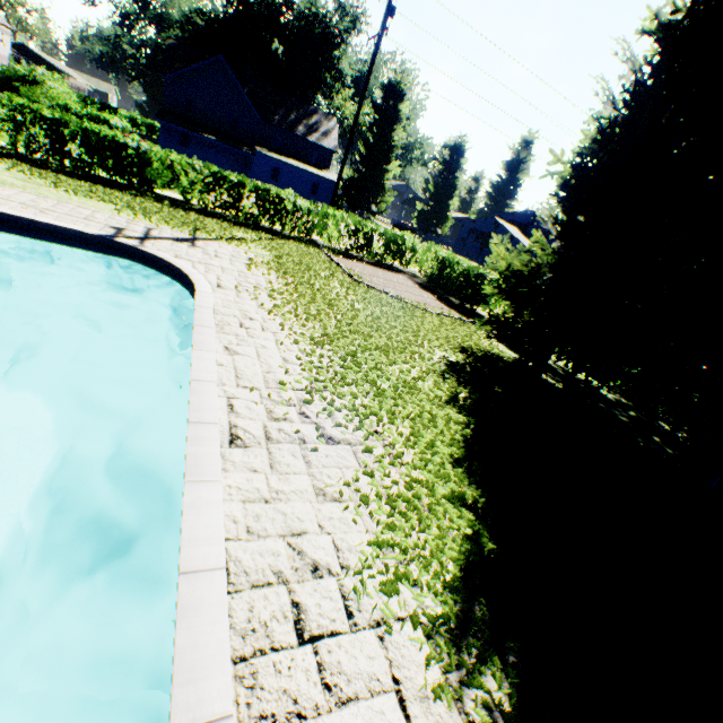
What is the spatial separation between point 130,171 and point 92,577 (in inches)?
571

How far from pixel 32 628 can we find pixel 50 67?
101638mm

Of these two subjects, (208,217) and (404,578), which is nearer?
(404,578)

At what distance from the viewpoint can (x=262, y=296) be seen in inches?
325

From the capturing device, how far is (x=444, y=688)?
241cm

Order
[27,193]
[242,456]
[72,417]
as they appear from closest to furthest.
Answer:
[242,456]
[72,417]
[27,193]

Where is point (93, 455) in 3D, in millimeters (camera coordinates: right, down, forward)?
(-4752, 1671, 6402)

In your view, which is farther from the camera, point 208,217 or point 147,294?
point 208,217

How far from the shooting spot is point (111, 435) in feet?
22.9

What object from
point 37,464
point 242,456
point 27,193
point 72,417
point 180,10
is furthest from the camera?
point 180,10

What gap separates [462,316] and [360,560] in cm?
1175

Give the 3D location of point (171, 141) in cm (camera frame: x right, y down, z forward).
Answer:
(-2220, -2562, 4216)

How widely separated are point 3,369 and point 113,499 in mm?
4617

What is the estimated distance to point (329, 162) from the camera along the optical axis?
49.0 meters

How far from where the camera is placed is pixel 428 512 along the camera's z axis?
3.88 m

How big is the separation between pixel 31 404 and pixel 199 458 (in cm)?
608

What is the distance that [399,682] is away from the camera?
2.38m

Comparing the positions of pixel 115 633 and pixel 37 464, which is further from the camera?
pixel 37 464

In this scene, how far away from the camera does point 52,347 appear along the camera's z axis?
29.3ft

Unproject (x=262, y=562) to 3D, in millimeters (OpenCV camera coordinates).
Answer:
(-763, 1548, 2791)

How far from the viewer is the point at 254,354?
5.70 meters

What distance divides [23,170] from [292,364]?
12116mm

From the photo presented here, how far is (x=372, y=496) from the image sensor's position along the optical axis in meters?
3.81
